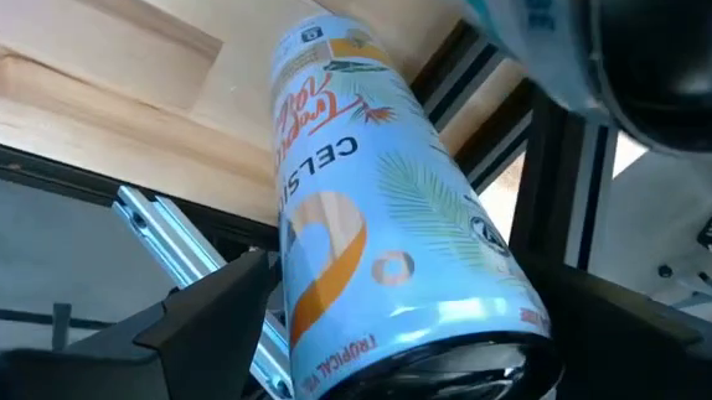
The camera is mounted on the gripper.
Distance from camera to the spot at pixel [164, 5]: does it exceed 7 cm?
Yep.
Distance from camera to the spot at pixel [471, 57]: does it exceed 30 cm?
Nope.
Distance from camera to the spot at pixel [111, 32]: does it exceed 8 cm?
Yep.
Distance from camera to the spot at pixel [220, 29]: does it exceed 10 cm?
Yep.
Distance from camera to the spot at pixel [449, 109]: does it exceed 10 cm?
Yep.
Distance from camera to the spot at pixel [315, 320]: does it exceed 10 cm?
Nope.
